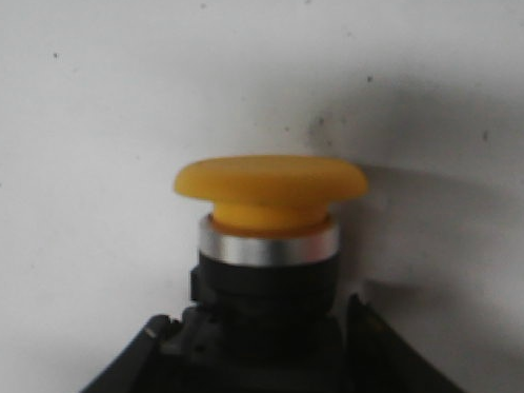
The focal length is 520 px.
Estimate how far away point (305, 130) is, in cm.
12.8
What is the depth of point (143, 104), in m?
0.13
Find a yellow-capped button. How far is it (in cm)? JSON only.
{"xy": [262, 195], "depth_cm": 9.1}
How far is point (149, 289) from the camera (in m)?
0.14
